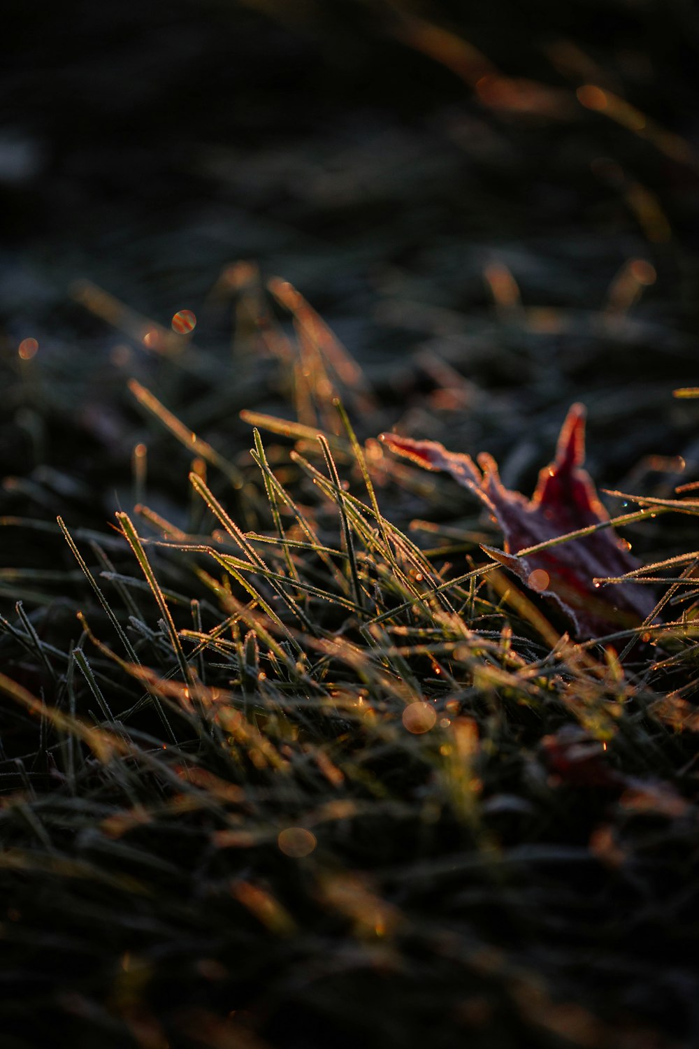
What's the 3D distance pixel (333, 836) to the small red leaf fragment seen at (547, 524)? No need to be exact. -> 8cm
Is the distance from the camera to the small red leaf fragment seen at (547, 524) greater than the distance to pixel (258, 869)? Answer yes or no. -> Yes
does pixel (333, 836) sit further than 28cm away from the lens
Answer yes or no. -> No
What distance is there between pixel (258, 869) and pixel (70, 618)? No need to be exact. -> 7cm
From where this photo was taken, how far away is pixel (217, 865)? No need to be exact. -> 16cm
